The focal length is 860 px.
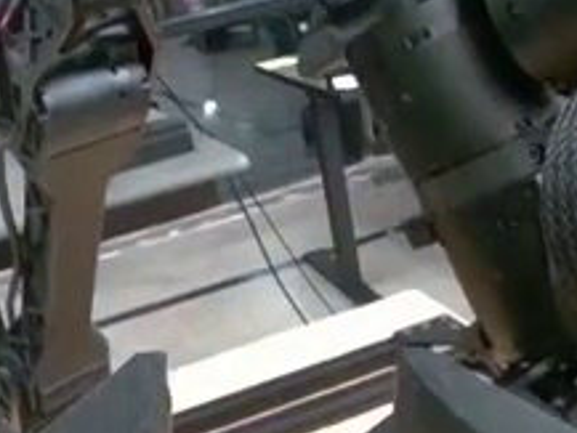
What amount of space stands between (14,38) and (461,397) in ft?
1.356

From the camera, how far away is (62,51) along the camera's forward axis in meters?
0.443

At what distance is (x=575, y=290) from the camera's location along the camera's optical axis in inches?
10.29

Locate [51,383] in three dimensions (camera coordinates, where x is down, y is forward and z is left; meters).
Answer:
(0.123, 0.617, 0.174)

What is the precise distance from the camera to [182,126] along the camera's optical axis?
1.215m

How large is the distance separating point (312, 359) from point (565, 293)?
1.967 feet

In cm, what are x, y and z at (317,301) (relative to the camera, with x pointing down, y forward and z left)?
(28.6, 291.1, -9.1)

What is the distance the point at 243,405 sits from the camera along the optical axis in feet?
2.545

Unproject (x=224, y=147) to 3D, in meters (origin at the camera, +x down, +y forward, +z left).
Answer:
(-0.092, 1.152, 0.088)

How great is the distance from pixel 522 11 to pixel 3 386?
509mm

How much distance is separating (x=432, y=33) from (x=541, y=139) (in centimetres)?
4.8

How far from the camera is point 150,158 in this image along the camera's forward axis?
1144mm

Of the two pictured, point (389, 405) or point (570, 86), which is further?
point (389, 405)

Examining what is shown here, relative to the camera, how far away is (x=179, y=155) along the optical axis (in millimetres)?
1152

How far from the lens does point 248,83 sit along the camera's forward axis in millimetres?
3752

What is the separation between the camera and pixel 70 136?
1.567ft

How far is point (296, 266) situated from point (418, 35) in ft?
9.545

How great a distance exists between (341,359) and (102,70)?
1.420 ft

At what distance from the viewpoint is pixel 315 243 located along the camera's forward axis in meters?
3.346
